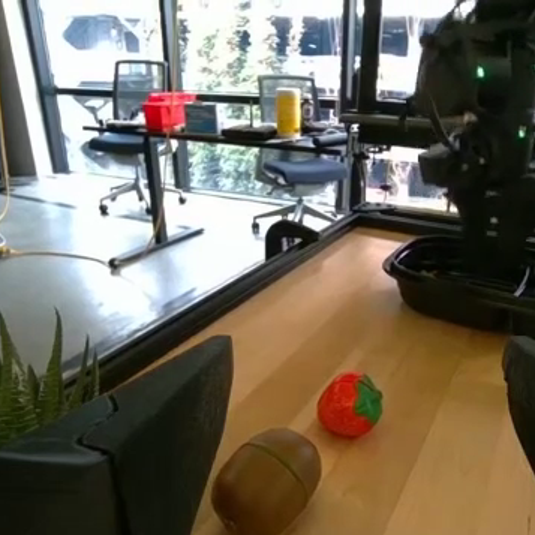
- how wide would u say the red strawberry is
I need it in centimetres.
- roughly 4.6 cm
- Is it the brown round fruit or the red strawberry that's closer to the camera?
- the brown round fruit
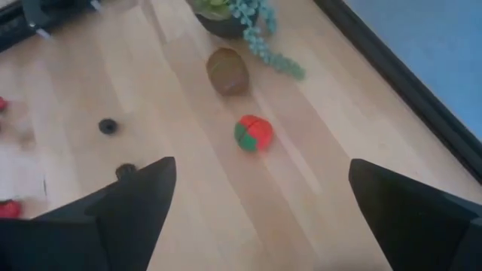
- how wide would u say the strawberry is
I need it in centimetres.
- roughly 4.7 cm
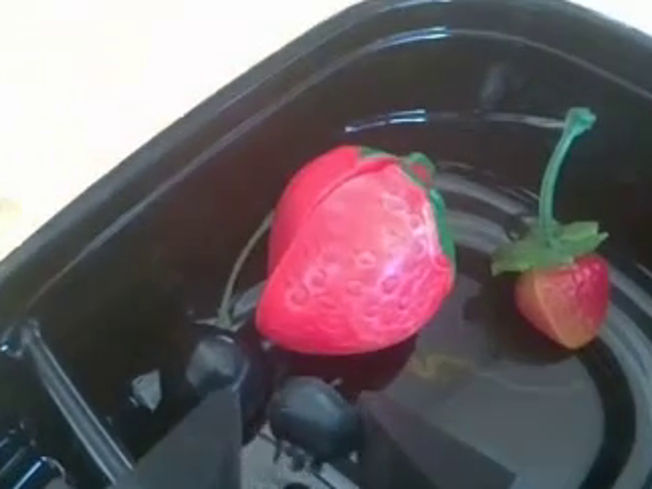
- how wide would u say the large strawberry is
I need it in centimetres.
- roughly 3.9 cm
